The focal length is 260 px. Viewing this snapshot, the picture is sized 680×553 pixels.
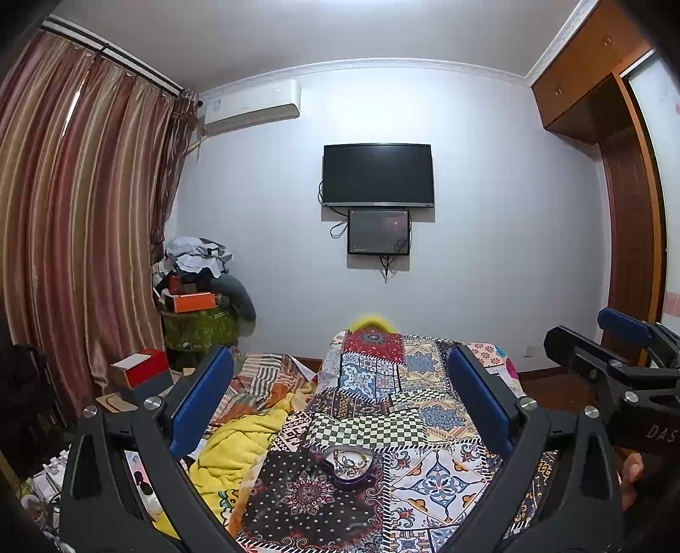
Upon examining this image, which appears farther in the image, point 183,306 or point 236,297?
point 236,297

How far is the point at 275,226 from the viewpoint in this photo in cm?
181.2

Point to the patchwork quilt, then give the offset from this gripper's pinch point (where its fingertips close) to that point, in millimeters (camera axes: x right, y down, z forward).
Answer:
[424, 426], offset (189, 310, 369)

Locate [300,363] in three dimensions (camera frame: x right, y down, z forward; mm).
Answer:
(-194, 429, 1194)

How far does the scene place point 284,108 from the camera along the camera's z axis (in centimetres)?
163.2

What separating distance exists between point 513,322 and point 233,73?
3005 millimetres

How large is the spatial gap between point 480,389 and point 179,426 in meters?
0.108

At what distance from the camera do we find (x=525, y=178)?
4.892ft

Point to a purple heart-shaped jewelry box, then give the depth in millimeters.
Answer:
(349, 468), 381 millimeters

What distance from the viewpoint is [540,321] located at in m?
1.546

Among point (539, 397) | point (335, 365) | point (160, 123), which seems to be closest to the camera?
point (335, 365)

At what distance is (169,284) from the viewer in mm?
1509

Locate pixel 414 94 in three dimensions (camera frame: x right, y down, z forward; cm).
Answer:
(54.7, -134.7, 157.0)

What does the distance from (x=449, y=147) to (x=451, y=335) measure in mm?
1319

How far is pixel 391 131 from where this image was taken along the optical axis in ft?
5.333

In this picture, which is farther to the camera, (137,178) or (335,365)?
(137,178)

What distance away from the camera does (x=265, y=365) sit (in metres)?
1.180

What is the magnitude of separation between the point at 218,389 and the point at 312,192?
1774mm

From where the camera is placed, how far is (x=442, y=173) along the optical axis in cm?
159.7
